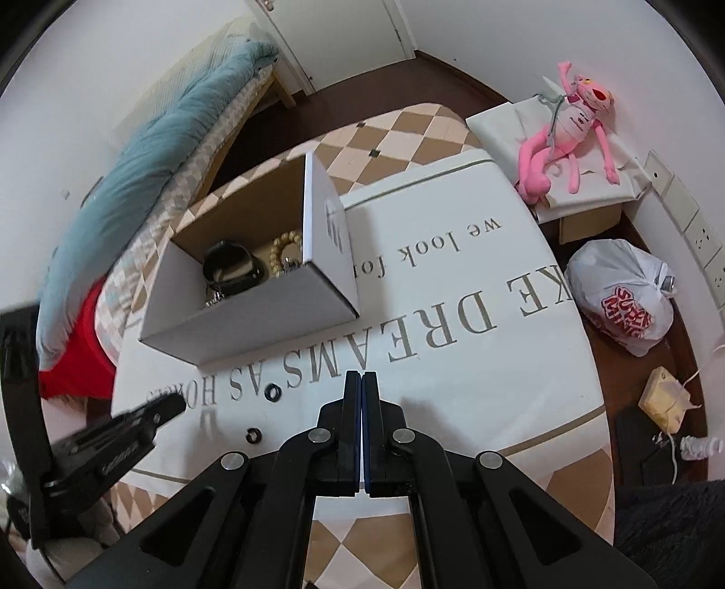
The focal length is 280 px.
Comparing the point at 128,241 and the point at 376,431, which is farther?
the point at 128,241

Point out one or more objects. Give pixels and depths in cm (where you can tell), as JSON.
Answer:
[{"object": "white plastic bag", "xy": [621, 300]}, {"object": "blue blanket", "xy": [149, 181], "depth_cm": 46.9}, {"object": "pink stuffed toy", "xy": [571, 135]}]

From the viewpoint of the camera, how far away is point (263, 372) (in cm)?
20.7

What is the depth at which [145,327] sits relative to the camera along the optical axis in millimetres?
189

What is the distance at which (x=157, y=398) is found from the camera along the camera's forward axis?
16.7 centimetres

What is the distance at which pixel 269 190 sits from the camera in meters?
0.22

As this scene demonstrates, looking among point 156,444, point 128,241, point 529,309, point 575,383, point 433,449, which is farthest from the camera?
point 128,241

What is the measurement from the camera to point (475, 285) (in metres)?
0.17

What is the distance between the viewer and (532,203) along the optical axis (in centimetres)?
44.8

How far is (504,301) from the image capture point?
0.533 feet

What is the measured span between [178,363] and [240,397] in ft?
0.37

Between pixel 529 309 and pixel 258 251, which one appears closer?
pixel 529 309

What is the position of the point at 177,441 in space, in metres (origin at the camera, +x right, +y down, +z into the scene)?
(-0.181, 0.133, 0.211)

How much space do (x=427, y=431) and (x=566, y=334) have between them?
104 mm

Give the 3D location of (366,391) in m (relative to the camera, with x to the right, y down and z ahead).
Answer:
(0.003, 0.032, 0.103)

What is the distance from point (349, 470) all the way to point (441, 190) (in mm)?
225

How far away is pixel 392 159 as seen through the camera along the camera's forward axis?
0.26 meters

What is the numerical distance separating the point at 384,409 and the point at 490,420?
0.08 m
